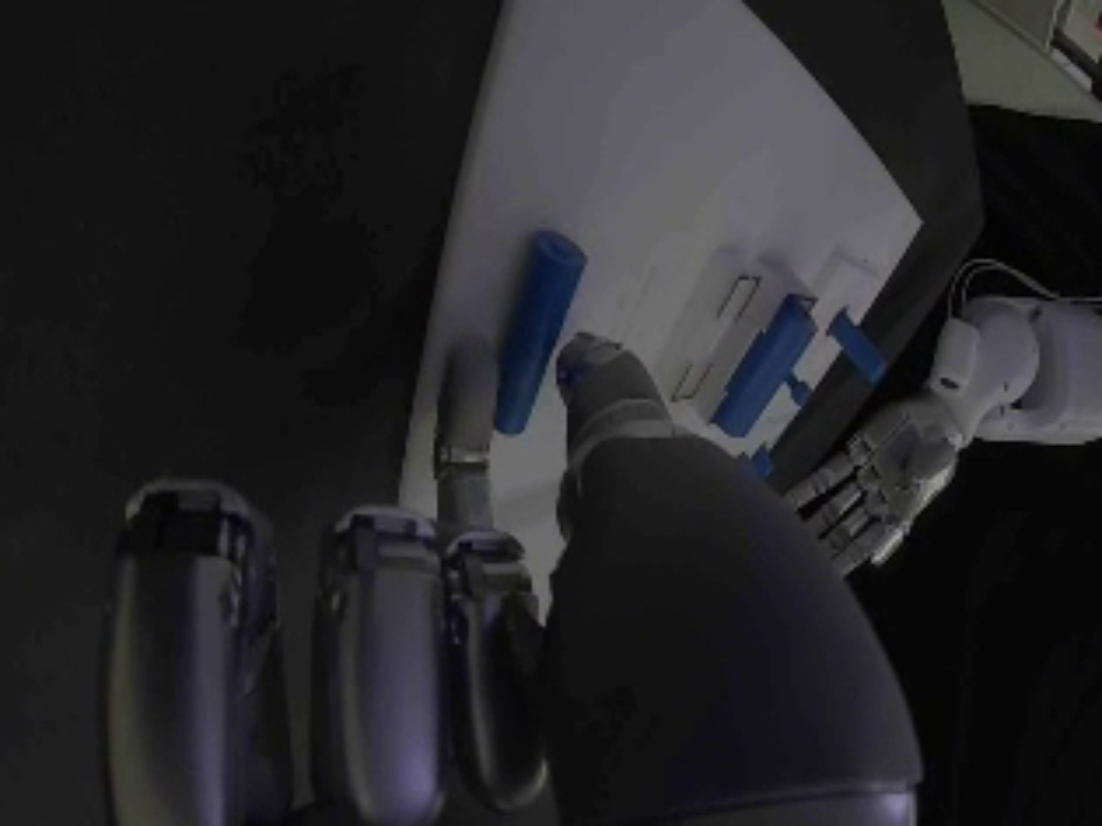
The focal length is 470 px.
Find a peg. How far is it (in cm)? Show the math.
Position in the image: (540, 327)
Edge pixels: (497, 433), (562, 237)
Size in pixels = sqrt((562 - 497)^2 + (433 - 237)^2) = 206 px
Real size: about 5.6 cm
Distance = focal length * real size / size in pixels = 470 * 5.6 / 206 = 12.8 cm
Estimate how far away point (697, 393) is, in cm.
21.7
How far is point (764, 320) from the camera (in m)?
0.197
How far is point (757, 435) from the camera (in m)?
0.346
